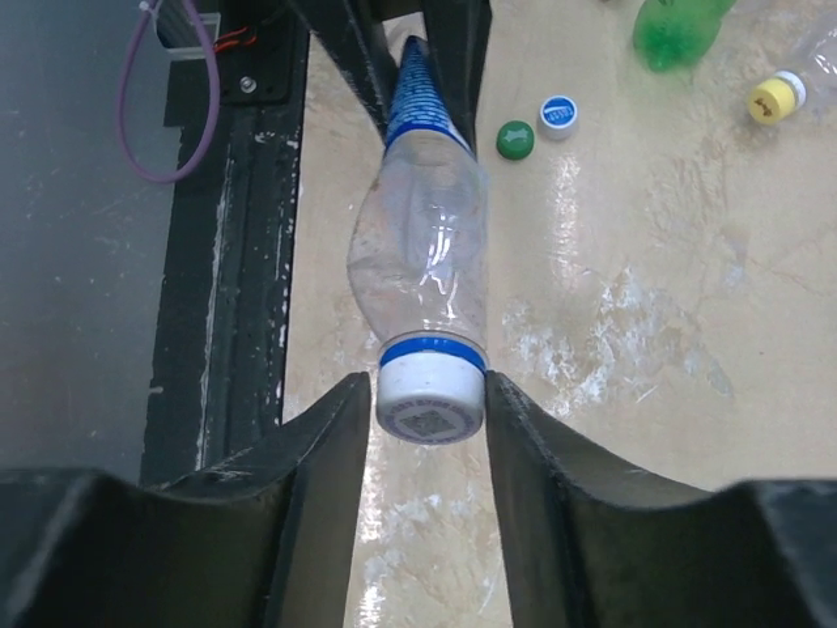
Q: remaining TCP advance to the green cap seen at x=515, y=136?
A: About 29.0 cm.
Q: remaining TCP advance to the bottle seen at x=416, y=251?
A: About 3.1 cm.
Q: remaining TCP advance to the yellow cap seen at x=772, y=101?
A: About 26.7 cm.
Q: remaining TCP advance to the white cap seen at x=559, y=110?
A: About 30.5 cm.
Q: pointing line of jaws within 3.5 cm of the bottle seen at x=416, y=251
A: yes
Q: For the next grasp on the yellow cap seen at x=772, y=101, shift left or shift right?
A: Pretty sure it's right.
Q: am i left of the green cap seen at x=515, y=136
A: yes
